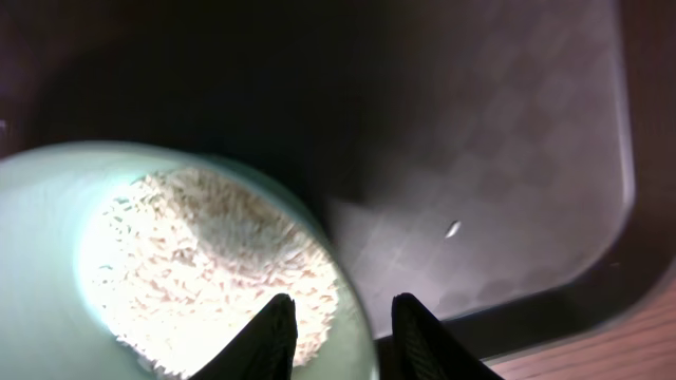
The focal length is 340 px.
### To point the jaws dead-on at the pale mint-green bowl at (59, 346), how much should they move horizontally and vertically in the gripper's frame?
The gripper should go 10 centimeters to the left and 3 centimeters down.

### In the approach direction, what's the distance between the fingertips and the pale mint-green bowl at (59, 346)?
1 centimeter along the approach axis.

